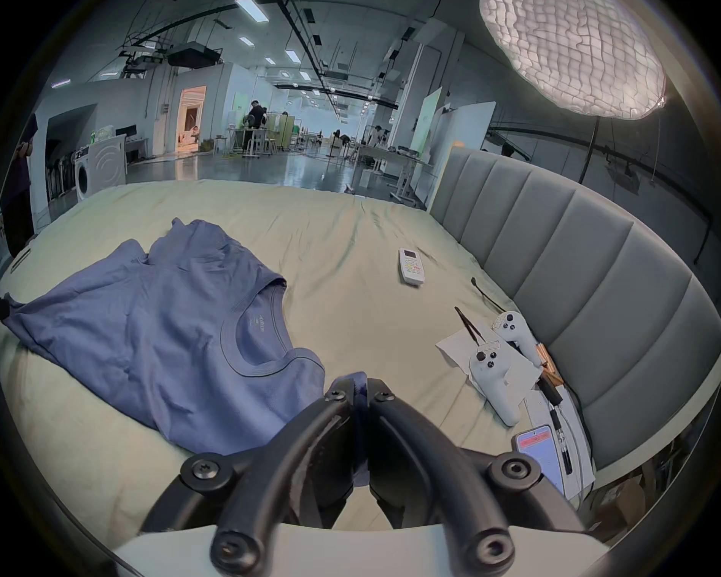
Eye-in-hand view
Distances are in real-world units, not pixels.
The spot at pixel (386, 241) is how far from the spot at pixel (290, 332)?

38.0 centimeters.

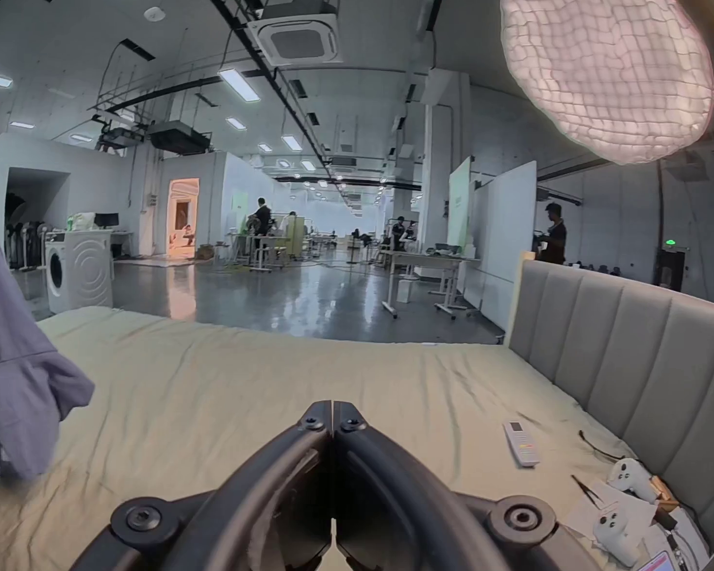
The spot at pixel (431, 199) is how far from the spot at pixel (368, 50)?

350.8 centimeters.

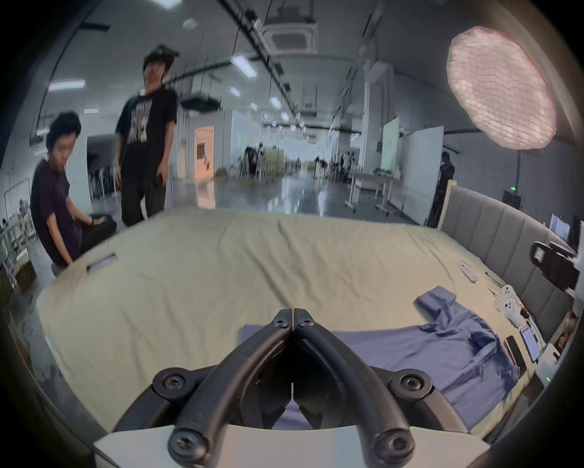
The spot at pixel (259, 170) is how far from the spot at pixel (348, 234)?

547.9 centimeters.

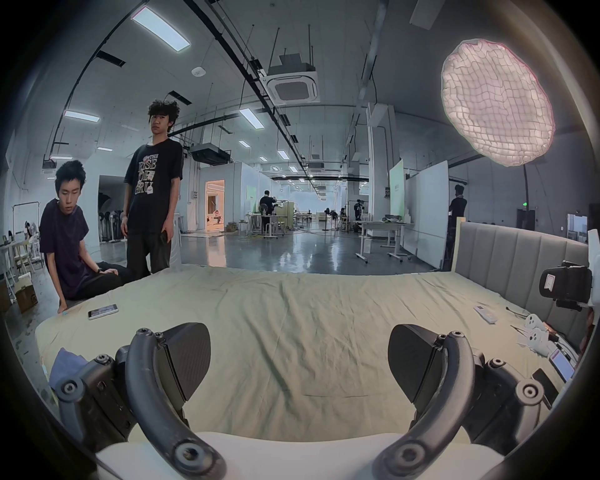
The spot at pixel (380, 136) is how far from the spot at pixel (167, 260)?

669.4 centimeters.

